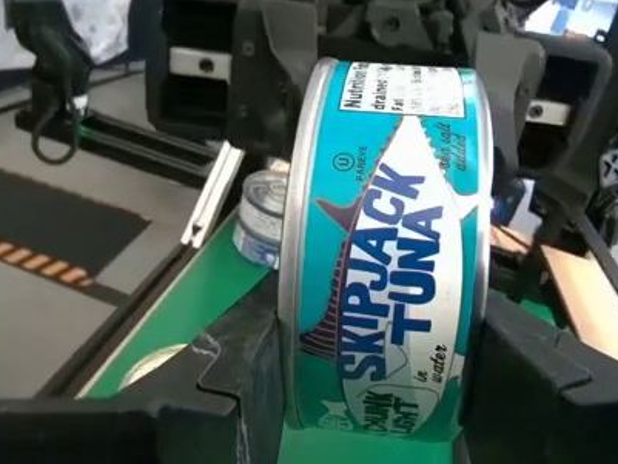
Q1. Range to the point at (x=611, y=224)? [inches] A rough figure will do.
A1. approximately 19 inches

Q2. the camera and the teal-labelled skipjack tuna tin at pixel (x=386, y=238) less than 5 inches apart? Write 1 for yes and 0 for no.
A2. 1

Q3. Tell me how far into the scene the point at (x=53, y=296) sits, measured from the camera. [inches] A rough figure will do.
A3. approximately 62 inches

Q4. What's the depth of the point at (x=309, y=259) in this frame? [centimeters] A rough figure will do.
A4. approximately 8 centimeters

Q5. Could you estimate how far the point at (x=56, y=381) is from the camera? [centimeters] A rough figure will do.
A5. approximately 32 centimeters

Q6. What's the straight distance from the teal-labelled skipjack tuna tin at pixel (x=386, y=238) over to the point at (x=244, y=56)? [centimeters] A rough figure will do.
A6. approximately 13 centimeters

